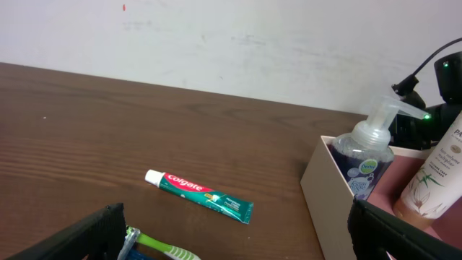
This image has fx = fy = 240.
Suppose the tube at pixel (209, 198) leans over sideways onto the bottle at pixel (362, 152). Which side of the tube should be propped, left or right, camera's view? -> right
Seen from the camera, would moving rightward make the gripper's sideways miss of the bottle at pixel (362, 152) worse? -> no
